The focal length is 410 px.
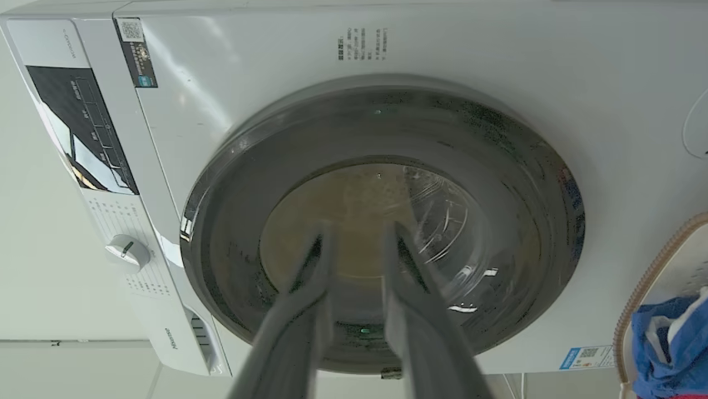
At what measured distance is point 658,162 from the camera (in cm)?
46.8

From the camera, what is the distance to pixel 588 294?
598mm

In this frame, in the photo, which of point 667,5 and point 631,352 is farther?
point 631,352

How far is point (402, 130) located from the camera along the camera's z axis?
0.395 m

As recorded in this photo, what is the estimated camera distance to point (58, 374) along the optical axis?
1328 mm

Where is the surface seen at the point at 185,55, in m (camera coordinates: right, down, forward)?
(-0.159, -0.135, 0.385)

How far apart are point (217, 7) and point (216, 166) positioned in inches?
5.71

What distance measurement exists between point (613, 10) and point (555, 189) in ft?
0.573

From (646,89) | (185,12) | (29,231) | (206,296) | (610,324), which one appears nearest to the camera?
(185,12)

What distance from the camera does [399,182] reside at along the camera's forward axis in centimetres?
50.7

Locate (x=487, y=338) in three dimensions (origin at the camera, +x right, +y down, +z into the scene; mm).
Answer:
(198, 206, 601)

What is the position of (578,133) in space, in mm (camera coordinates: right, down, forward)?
(242, -71, 443)

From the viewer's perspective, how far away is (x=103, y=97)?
1.351ft

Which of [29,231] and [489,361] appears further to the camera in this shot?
[29,231]

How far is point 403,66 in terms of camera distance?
1.301 feet

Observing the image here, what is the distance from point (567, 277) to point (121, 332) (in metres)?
1.543

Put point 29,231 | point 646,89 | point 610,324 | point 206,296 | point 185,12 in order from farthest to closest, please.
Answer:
1. point 29,231
2. point 610,324
3. point 206,296
4. point 646,89
5. point 185,12

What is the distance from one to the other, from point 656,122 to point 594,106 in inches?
3.12

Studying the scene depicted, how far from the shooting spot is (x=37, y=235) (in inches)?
48.50

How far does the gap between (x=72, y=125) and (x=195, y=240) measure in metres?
0.180

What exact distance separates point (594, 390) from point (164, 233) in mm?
917

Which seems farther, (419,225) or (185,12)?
(419,225)

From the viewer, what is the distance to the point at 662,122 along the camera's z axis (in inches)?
17.31
